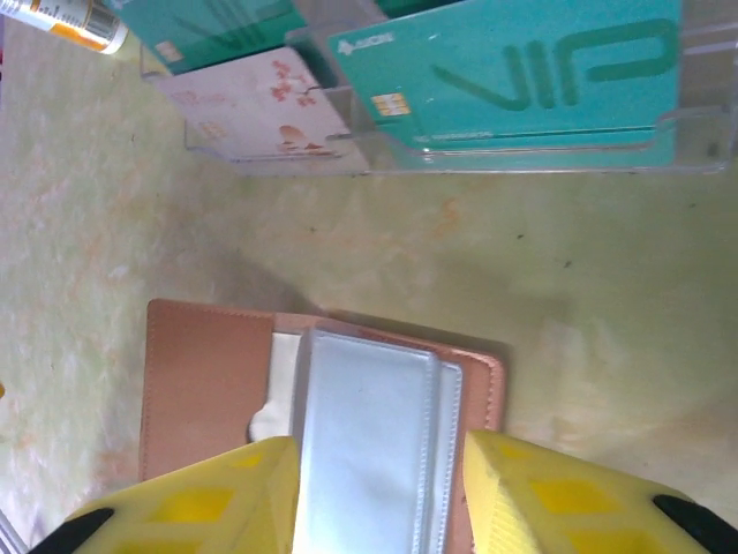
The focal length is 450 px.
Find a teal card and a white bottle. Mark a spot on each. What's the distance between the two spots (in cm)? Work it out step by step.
Teal card: pixel (469, 74), depth ≈ 11.7 cm
White bottle: pixel (83, 22), depth ≈ 28.6 cm
Offset across the image ≈ 23.9 cm
Depth offset = 28.6 - 11.7 = 16.9 cm
Distance = √(offset across the image² + depth offset²) = √(23.9² + 16.9²) = 29.3 cm
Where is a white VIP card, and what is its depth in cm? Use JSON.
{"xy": [257, 106], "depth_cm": 17.0}
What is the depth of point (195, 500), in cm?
7.2
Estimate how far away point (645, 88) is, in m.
0.101
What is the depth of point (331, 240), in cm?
19.1
